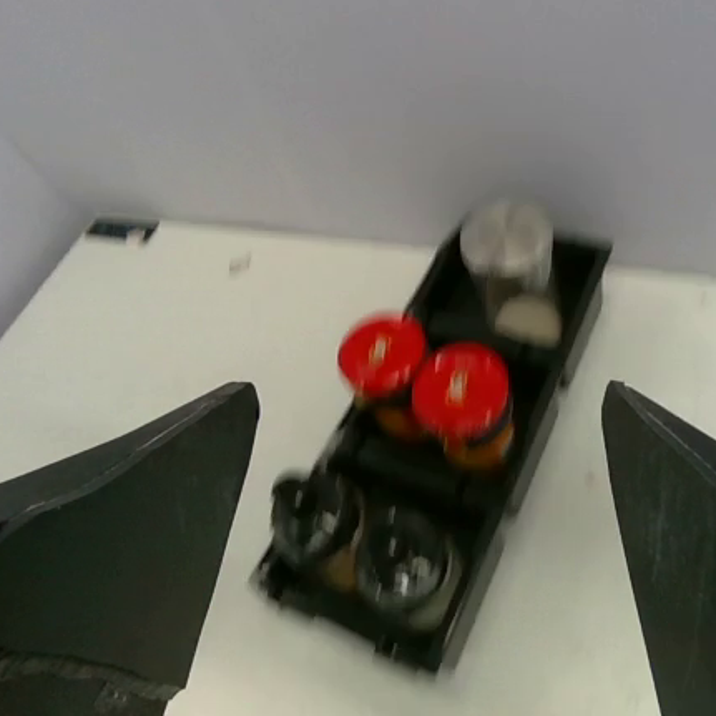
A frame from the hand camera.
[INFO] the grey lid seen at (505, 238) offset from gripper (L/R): Right by 4 cm.
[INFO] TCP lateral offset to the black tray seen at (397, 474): Left by 4 cm.
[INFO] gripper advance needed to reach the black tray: 14 cm.
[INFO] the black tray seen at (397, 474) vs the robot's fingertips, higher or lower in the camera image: Lower.
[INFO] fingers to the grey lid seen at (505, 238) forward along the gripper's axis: 28 cm.
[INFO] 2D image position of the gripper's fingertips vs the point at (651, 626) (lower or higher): Higher.
